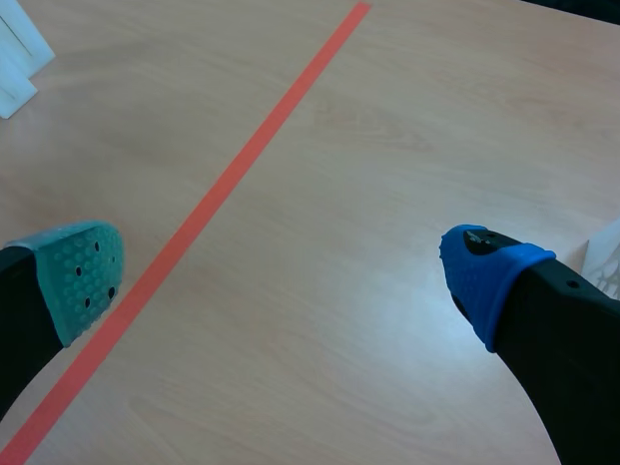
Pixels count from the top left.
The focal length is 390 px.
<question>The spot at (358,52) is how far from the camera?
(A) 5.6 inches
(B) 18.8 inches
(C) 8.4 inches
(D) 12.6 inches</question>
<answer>B</answer>
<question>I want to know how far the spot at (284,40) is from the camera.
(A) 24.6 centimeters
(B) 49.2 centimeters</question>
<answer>B</answer>
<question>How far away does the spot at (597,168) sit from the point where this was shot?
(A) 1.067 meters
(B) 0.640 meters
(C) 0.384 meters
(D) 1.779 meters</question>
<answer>C</answer>
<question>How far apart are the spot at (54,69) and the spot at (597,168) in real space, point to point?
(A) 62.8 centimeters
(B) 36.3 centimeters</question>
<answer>A</answer>
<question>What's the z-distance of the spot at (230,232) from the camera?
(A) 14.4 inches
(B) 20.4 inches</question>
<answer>A</answer>
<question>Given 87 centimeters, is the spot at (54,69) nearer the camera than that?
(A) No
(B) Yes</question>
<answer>B</answer>
